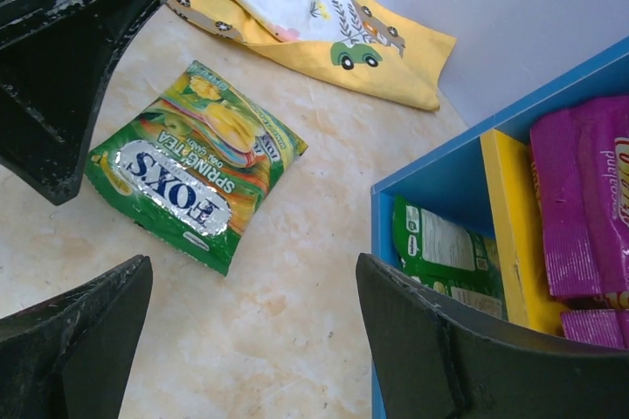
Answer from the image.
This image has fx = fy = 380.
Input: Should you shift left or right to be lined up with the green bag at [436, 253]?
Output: right
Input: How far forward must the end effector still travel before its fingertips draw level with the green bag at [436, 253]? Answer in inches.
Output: 5.2
